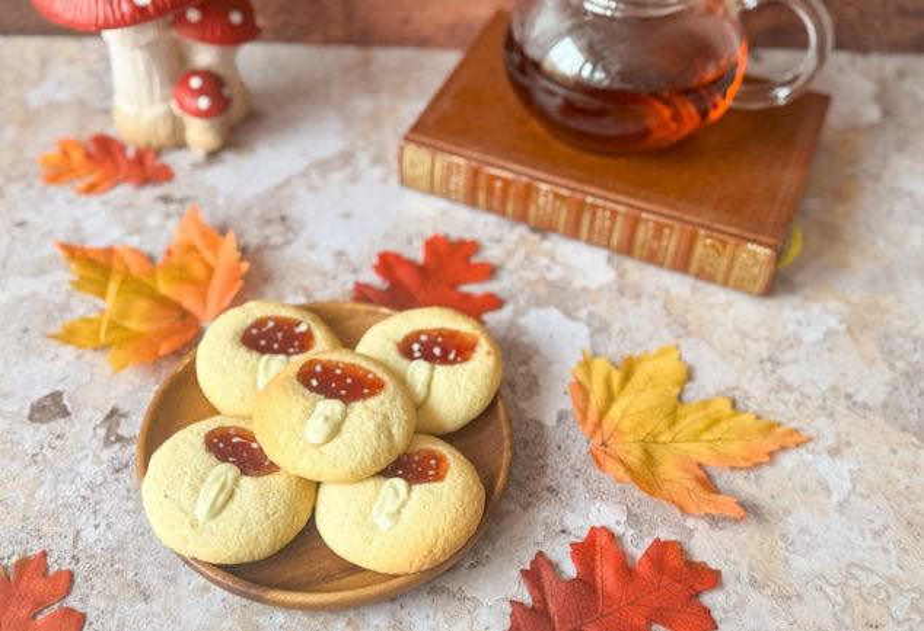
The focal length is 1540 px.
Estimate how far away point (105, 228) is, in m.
0.78
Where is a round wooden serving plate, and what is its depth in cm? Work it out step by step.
Pixel: (308, 548)
Edge pixels: (139, 475), (494, 504)
Span in the image = √((494 − 139)² + (504 − 475)²) = 356 px
Physical span ≈ 14.7 cm
Distance from the camera = focal length × physical span / span in the image = 1540 × 14.7 / 356 = 63.6 cm
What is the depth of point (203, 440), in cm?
64.1
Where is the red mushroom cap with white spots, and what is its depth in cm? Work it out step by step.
Pixel: (201, 93)
Edge pixels: (174, 86), (229, 101)
Span in the image = √((229 − 174)² + (101 − 86)²) = 57 px
Physical span ≈ 2.9 cm
Distance from the camera = focal length × physical span / span in the image = 1540 × 2.9 / 57 = 78.4 cm
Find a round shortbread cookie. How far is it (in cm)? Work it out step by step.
Pixel: (223, 494)
Edge pixels: (147, 468), (306, 522)
Span in the image = √((306 − 147)² + (522 − 468)²) = 168 px
Physical span ≈ 6.8 cm
Distance from the camera = focal length × physical span / span in the image = 1540 × 6.8 / 168 = 62.3 cm
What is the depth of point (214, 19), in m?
0.78
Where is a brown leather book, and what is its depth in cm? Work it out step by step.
Pixel: (620, 194)
Edge pixels: (407, 133), (795, 212)
Span in the image = √((795 − 407)² + (212 − 133)²) = 396 px
Physical span ≈ 19.8 cm
Distance from the camera = focal length × physical span / span in the image = 1540 × 19.8 / 396 = 77.0 cm
